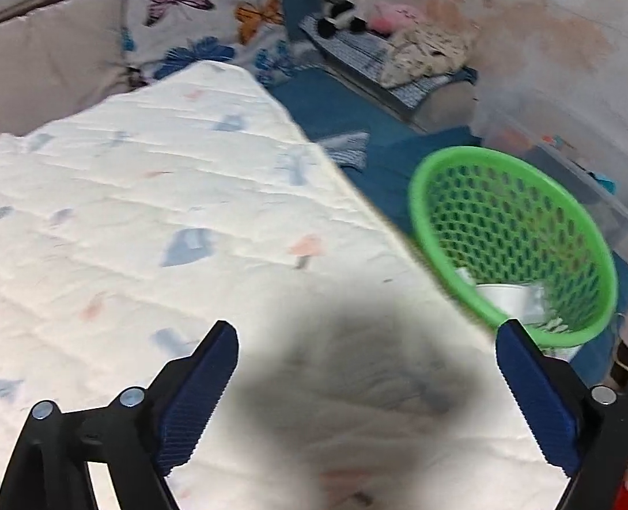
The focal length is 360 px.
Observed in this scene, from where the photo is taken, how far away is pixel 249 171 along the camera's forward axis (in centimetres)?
34.6

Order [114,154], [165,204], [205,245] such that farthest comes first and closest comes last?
[114,154], [165,204], [205,245]

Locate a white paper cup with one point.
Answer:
(498, 297)

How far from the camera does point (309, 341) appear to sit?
9.36 inches

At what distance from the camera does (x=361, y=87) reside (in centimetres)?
109.3

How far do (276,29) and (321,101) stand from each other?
0.32m

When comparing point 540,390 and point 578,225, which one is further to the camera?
point 578,225

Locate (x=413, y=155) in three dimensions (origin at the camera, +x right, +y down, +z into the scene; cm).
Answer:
(26.0, -26.3, 88.7)

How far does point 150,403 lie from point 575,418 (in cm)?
9.8

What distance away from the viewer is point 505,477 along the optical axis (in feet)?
0.57

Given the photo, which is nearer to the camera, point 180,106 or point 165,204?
point 165,204

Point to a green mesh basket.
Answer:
(589,233)

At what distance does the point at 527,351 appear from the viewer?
3.28 inches

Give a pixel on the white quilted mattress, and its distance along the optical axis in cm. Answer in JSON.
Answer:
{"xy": [134, 239], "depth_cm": 28.2}

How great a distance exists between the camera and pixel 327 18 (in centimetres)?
108.5

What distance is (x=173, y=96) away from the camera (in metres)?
0.44

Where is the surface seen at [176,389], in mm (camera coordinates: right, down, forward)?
(-34, 33, 79)

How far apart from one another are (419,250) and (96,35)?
1.05m

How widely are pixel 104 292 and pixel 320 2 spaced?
4.390 ft

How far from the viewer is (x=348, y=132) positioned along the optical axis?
0.94m
